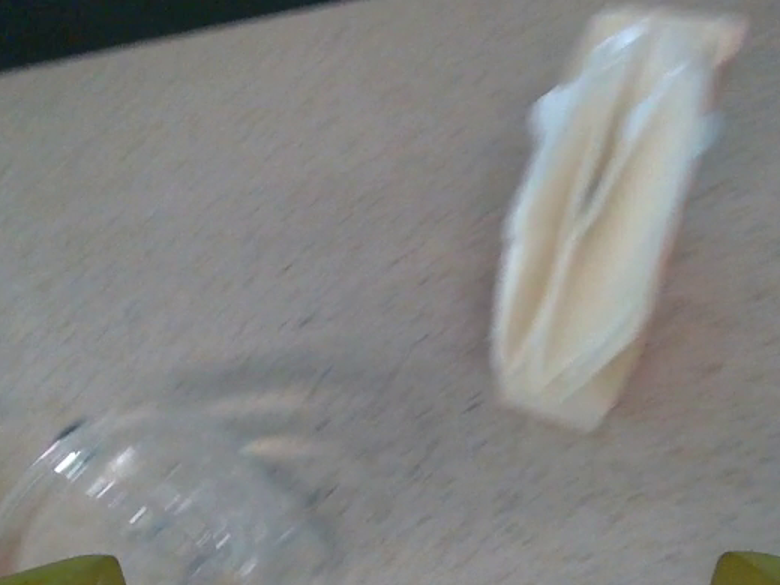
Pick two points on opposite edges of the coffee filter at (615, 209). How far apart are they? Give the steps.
Physical size: about 5.9 cm
Endpoints: (523, 179), (676, 230)
Apparent size = sqrt((676 - 523)^2 + (230 - 179)^2) = 161 px
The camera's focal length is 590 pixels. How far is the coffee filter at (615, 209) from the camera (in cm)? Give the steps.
Distance from the camera = focal length * physical size / apparent size = 590 * 5.9 / 161 = 21.6 cm
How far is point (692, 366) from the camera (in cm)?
27.3
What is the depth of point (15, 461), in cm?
30.4
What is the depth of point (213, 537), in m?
0.27
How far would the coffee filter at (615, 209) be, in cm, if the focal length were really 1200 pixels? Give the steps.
Distance from the camera = focal length * physical size / apparent size = 1200 * 5.9 / 161 = 44.0 cm
